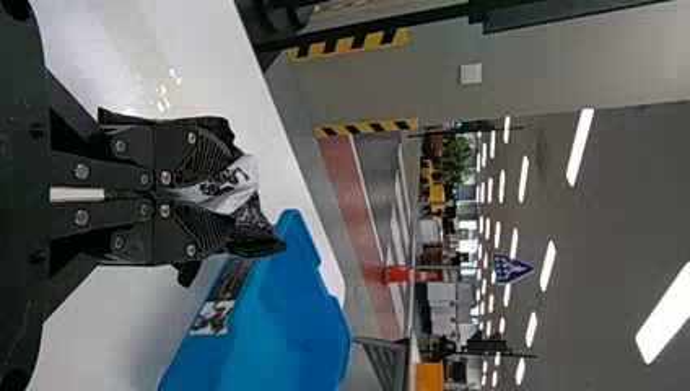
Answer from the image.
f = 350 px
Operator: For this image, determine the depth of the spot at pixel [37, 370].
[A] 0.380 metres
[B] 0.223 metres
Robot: B
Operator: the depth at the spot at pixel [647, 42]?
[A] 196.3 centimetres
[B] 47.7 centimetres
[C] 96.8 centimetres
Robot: A
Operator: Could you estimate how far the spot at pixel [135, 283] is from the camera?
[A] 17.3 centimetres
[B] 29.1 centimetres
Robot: B
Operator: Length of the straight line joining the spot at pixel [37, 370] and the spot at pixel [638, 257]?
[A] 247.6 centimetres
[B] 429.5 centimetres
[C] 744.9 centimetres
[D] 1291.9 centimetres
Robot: B
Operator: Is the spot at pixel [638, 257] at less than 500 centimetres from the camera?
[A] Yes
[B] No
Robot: A
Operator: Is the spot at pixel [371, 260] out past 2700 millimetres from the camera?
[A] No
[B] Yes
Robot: B
